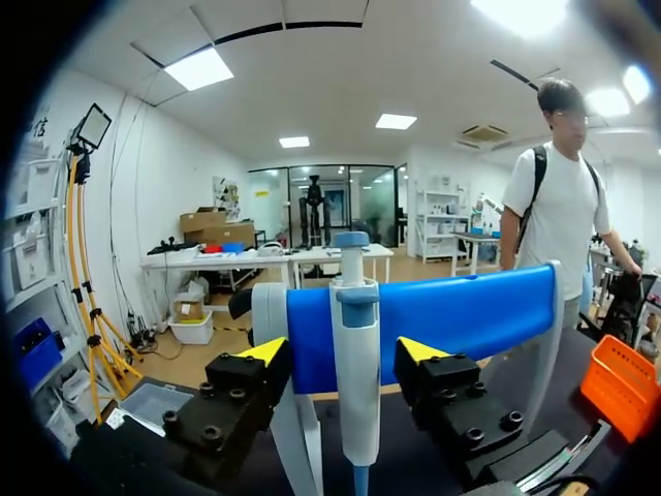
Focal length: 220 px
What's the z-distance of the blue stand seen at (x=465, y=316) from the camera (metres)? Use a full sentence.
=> Along the camera's viewing axis, the blue stand seen at (x=465, y=316) is 0.14 meters out.
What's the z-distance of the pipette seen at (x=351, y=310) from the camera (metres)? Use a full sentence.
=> Along the camera's viewing axis, the pipette seen at (x=351, y=310) is 0.10 meters out.
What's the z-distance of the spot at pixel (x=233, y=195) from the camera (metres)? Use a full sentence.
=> Along the camera's viewing axis, the spot at pixel (x=233, y=195) is 4.30 meters out.
